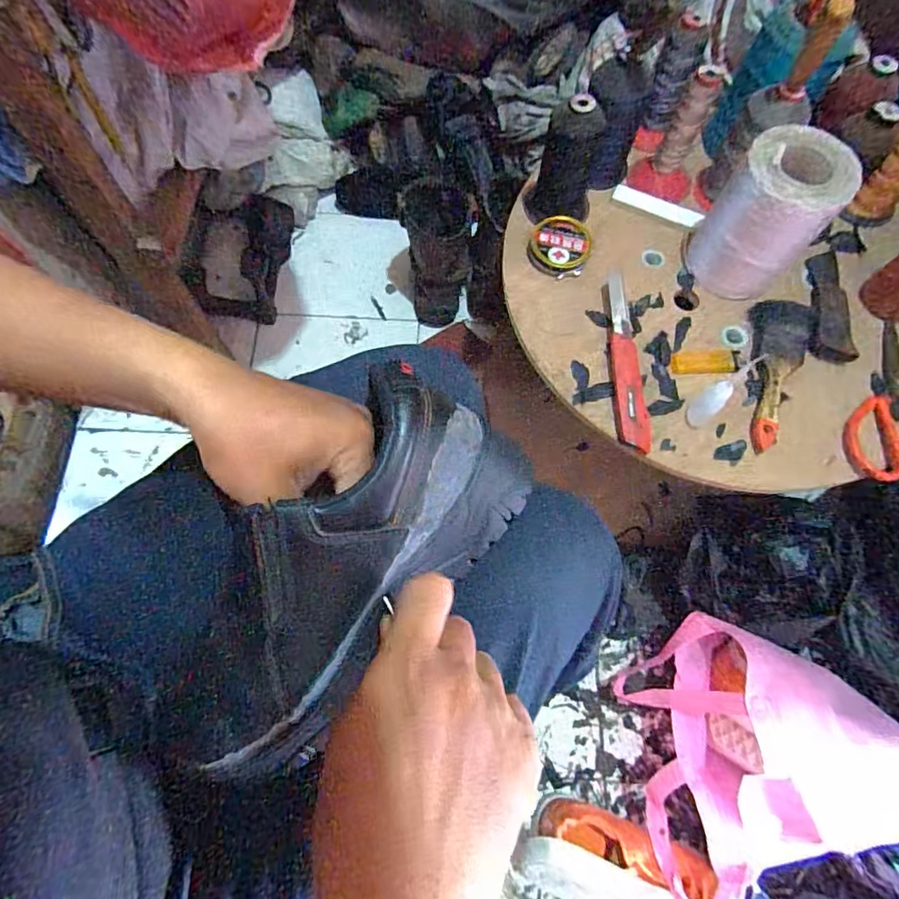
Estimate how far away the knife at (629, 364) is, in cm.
56.4
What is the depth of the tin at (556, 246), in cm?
61.0
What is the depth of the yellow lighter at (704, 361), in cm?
57.2
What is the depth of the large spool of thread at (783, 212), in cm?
54.5
